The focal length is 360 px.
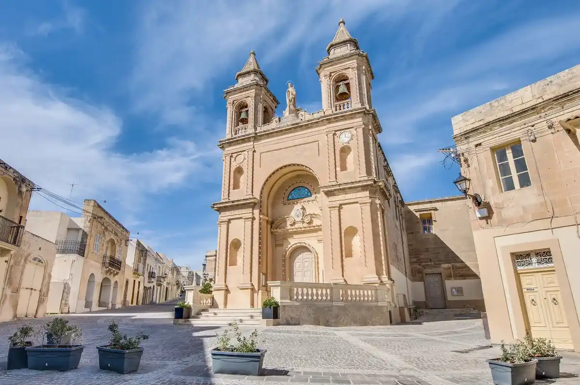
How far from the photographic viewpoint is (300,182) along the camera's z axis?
2080 centimetres

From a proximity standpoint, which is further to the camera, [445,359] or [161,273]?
[161,273]

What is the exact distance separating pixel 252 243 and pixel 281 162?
16.0 feet

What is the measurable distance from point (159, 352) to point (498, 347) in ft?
25.7

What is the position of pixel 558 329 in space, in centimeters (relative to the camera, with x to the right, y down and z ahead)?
(593, 303, 785)

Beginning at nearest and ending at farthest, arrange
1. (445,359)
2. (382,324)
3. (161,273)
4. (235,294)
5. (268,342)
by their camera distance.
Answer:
1. (445,359)
2. (268,342)
3. (382,324)
4. (235,294)
5. (161,273)

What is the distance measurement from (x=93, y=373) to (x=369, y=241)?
12.9 meters

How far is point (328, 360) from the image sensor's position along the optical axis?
6793 mm

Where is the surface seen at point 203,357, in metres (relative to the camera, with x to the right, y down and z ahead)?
(-1.72, 3.30, 7.09)

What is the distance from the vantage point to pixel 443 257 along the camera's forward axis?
80.8 ft

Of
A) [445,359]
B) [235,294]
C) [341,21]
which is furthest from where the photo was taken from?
[341,21]

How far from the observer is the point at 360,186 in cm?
1744

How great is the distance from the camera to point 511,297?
27.9ft

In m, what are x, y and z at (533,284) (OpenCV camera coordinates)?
(5.77, 2.18, 8.42)

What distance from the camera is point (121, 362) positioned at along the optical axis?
5598 millimetres

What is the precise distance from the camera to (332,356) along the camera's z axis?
7230 mm

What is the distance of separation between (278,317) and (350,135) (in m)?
10.4

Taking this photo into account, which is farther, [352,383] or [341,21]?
[341,21]

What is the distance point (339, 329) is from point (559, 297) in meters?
6.63

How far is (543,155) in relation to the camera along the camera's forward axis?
28.4 ft

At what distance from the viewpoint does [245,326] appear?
1305cm

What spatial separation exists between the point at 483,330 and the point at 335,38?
17920 mm

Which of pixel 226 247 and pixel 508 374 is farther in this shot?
pixel 226 247
